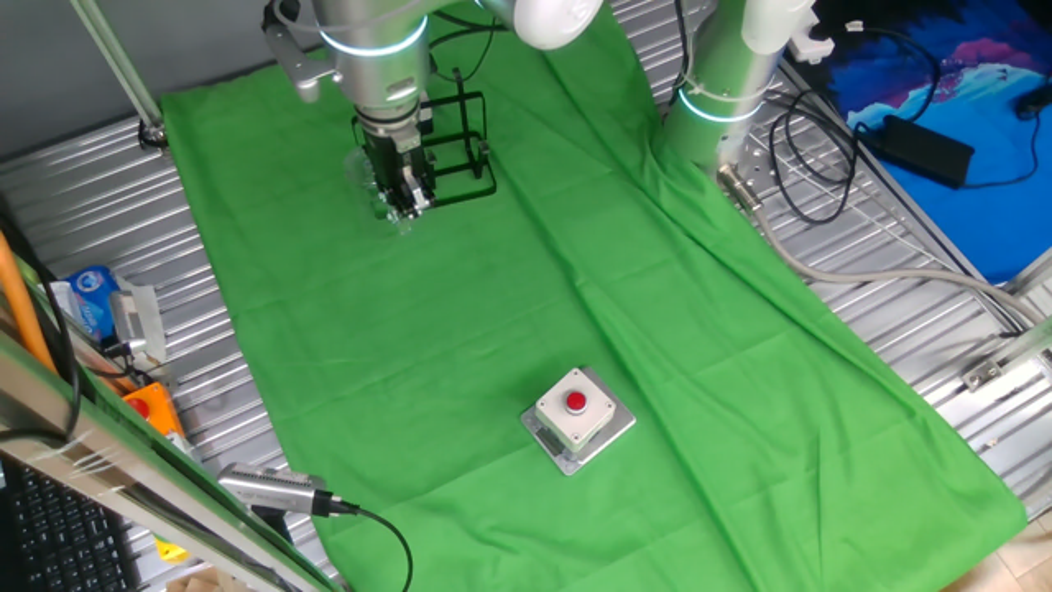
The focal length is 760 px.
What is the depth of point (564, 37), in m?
0.658
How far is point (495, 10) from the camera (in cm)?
65.5
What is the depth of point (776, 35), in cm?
94.3
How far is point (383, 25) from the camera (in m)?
0.657
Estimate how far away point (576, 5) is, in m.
0.636
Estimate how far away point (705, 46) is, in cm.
99.7
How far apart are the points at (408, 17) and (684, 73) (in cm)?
52.1
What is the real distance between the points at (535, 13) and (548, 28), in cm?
2.0
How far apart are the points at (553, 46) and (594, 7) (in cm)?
4.8
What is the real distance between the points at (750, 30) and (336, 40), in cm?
51.6
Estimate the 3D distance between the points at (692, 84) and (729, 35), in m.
0.107
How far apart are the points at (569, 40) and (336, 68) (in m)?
0.223
